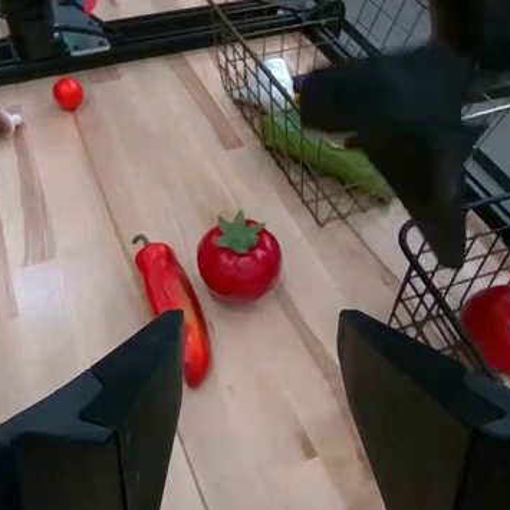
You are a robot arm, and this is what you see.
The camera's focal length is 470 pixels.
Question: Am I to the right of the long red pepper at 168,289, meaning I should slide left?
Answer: yep

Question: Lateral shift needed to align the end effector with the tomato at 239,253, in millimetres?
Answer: 2 millimetres to the left

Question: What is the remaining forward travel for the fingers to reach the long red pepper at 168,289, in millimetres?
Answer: ~240 millimetres

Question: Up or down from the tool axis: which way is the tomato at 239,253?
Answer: down

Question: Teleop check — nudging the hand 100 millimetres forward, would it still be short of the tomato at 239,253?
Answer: yep

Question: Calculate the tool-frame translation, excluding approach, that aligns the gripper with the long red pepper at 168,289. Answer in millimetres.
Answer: 57 millimetres to the left; 99 millimetres down

